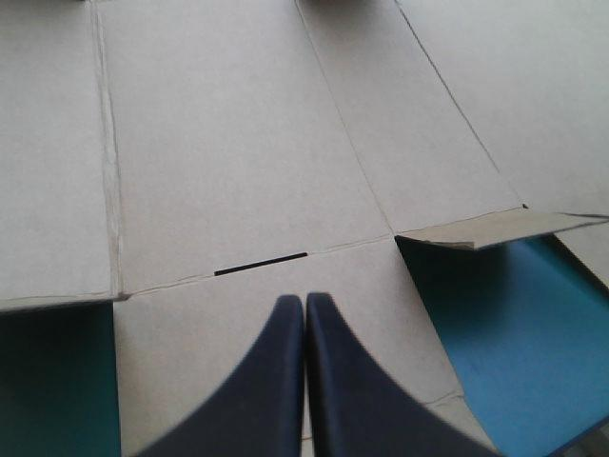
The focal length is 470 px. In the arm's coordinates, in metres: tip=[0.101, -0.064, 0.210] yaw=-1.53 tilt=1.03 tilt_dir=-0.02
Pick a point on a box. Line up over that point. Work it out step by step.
Box: at (238, 143)
Spot straight below the gripper: (279, 451)
Error right in the image ≈ -0.032 m
Error up in the image ≈ 0.216 m
Image right, in the arm's axes = (cos(yaw), sin(yaw)) = (cos(-1.53), sin(-1.53)) = (0.041, -0.999)
Image up, in the arm's axes = (-sin(yaw), cos(yaw)) = (0.999, 0.041)
Move = error right · image right + error up · image up = -0.032 · (0.041, -0.999) + 0.216 · (0.999, 0.041) = (0.214, 0.041) m
New position = tip + move = (0.101, -0.064) + (0.214, 0.041) = (0.315, -0.023) m
Distance to move = √(0.214² + 0.041²) = 0.218 m
Lined up before moving (within 0.02 m)? 0.218 ≥ 0.02, so no
